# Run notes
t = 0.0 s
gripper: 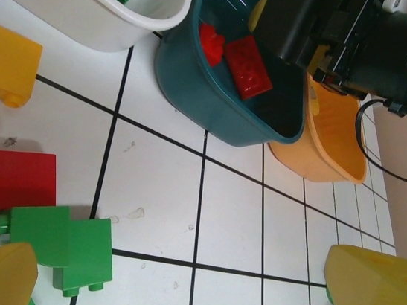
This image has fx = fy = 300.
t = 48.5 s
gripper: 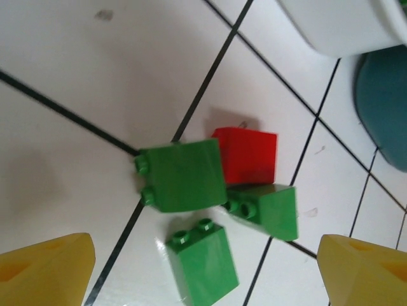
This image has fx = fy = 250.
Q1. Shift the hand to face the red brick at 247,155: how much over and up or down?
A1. Right by 1.0 inches; up by 0.2 inches

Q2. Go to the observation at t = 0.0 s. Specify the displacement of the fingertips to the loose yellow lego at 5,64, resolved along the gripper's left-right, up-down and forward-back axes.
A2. Left by 4.0 inches; up by 1.7 inches; forward by 4.1 inches

